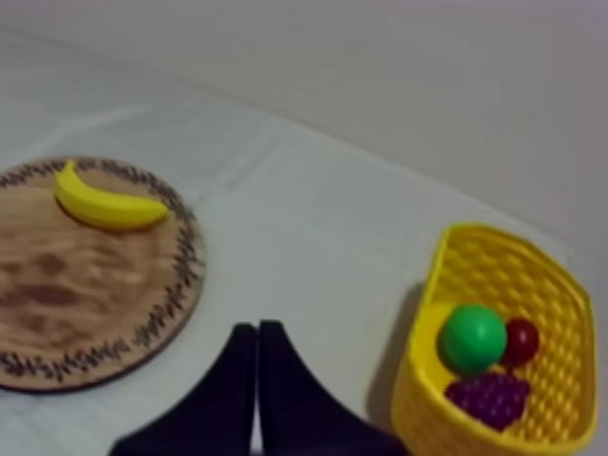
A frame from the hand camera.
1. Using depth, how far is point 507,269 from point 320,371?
Around 21.4 cm
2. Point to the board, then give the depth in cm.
38,285, 39.1 cm
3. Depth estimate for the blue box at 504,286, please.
No blue box in view, so I can't say.
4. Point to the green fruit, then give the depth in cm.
472,336, 39.6 cm
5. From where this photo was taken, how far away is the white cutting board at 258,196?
This image doesn't seem to have a white cutting board in it.
